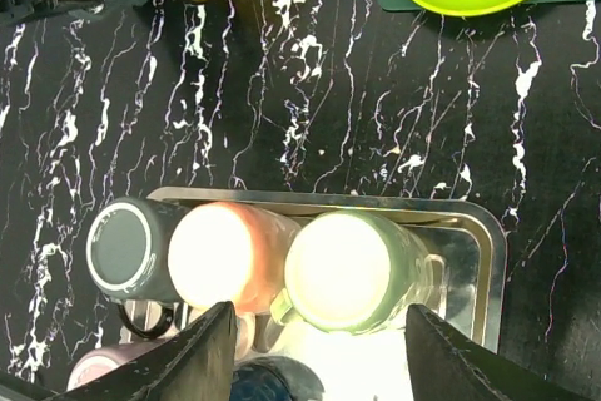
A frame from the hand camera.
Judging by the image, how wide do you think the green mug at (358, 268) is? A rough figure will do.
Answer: around 8 centimetres
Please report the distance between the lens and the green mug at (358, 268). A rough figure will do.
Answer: around 30 centimetres
